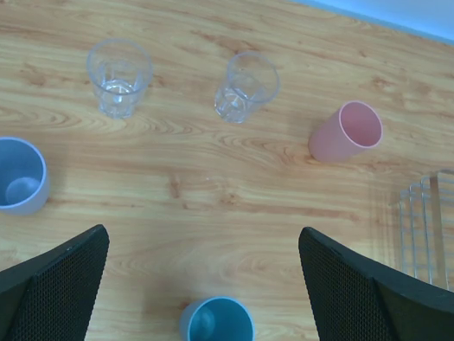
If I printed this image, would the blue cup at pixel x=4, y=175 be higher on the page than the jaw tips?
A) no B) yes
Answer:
B) yes
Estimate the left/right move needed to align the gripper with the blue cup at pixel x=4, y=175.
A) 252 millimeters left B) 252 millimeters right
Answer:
A) 252 millimeters left
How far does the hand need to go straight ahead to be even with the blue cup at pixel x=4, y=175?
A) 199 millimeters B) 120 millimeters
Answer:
A) 199 millimeters
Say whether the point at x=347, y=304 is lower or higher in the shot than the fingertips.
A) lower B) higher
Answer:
A) lower
